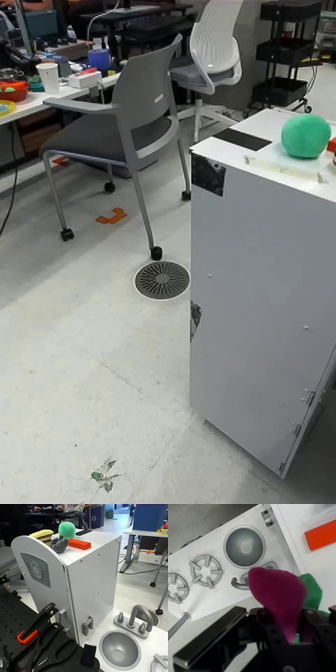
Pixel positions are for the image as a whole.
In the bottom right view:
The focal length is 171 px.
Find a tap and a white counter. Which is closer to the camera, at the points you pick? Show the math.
Tap: at (240, 586), depth ≈ 53.8 cm
White counter: at (218, 598), depth ≈ 73.5 cm
Depths: 53.8 < 73.5
Answer: tap
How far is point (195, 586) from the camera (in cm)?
72.5
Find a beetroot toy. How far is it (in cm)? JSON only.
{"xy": [277, 590], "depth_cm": 14.8}
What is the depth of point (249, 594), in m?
0.708
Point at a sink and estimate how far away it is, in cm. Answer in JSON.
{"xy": [245, 547], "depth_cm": 68.4}
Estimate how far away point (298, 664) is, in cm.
7.2
